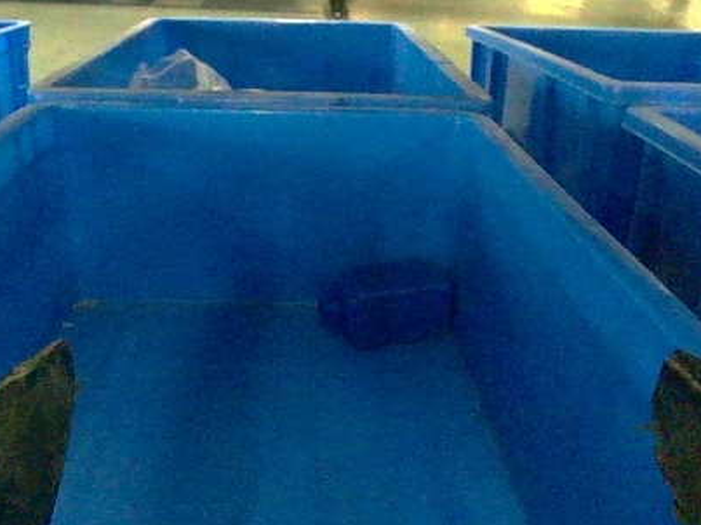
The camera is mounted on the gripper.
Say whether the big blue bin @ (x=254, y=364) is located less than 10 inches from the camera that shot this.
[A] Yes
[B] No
B
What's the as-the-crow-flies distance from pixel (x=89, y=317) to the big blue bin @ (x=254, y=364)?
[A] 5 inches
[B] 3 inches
A
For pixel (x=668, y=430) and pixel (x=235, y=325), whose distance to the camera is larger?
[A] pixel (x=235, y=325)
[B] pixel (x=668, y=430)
A
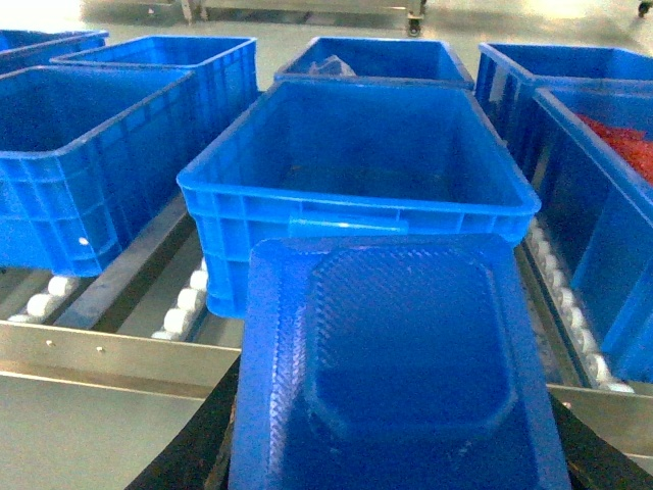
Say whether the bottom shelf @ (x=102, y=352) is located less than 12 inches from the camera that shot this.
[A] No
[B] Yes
A
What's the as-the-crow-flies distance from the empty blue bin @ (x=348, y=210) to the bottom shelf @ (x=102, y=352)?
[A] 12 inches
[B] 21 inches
A
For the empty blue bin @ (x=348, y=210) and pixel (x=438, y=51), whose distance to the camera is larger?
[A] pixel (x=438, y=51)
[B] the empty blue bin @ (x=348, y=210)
A
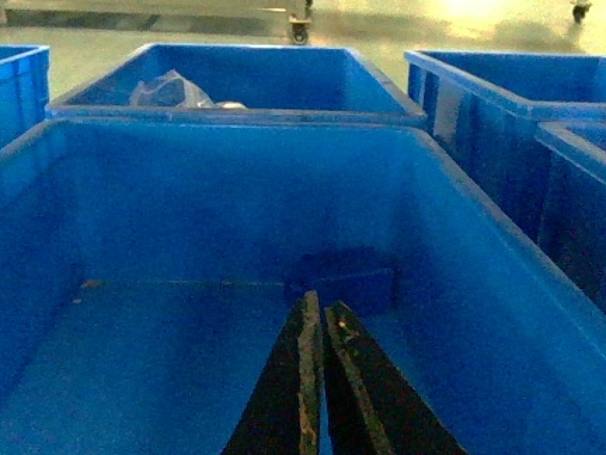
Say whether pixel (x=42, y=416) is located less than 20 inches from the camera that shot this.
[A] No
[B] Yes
B
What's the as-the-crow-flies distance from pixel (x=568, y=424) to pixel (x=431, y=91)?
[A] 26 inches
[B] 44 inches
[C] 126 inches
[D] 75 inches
A
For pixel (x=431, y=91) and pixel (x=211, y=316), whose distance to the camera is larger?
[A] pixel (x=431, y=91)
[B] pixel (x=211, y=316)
A
